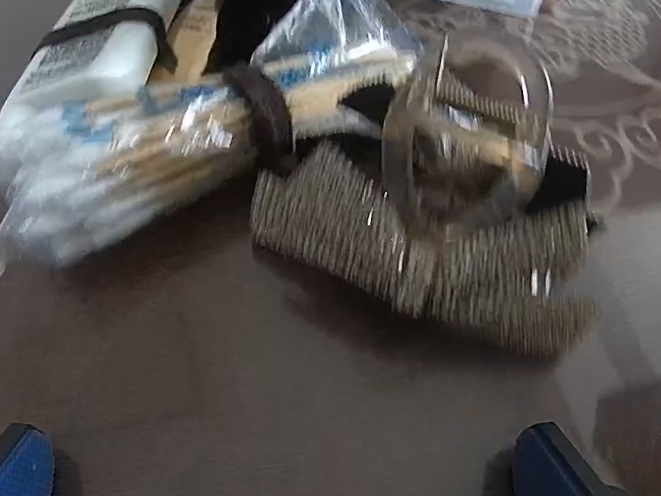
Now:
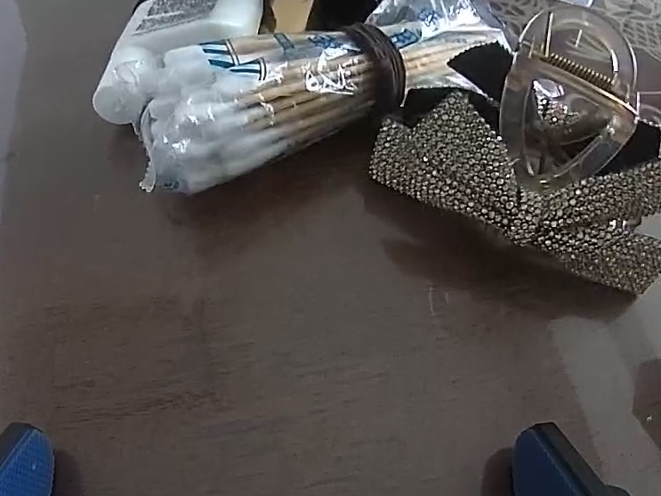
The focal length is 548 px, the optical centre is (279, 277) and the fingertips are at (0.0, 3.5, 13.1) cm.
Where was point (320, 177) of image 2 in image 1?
[214, 233]
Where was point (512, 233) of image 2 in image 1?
[402, 300]
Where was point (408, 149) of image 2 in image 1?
[286, 209]
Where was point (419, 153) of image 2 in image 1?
[297, 213]
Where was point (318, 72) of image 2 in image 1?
[181, 130]
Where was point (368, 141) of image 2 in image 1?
[249, 198]
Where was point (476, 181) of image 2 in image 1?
[359, 242]
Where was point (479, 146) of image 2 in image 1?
[360, 204]
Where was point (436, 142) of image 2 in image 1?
[313, 200]
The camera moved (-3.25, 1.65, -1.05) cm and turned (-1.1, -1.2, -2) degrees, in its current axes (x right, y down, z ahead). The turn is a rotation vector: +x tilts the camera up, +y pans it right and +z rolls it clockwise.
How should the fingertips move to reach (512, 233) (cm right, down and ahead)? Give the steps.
Same point in image 1: (402, 300)
Lens distortion: too large to triangulate
Depth by eye ≈ 14.2 cm
Right of the camera ≈ 6.5 cm
Down from the camera ≈ -1.2 cm
Offset = (right, down, depth) − fingertips = (6.5, -1.2, 14.2) − (0.0, 3.5, 13.1) = (6.5, -4.7, 1.1) cm
If I closed now, would that point be between the fingertips? no
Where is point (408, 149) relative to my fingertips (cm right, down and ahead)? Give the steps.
Same point in image 1: (286, 209)
Lens distortion: small
With the camera's turn undone = (286, 209) rotated by (1.1, 1.2, 2) degrees = (300, 199)
Shift in x = 300 − 408 = -108 px
Pixels from centre = 300 − 279 = 21 px
Depth = (focal length × move right − pixels from centre × move ahead) / shift = (548 × (-3.25) − 21 × (-1.05)) / (-108) = (-1781 − (-22.05)) / (-108) = -1758.95 / (-108) = 16.3 cm
Right of the camera ≈ 4.0 cm
Down from the camera ≈ -4.0 cm
Offset = (right, down, depth) − fingertips = (4.0, -4.0, 16.3) − (0.0, 3.5, 13.1) = (4.0, -7.5, 3.2) cm
If I closed now, would that point be between the fingertips? no
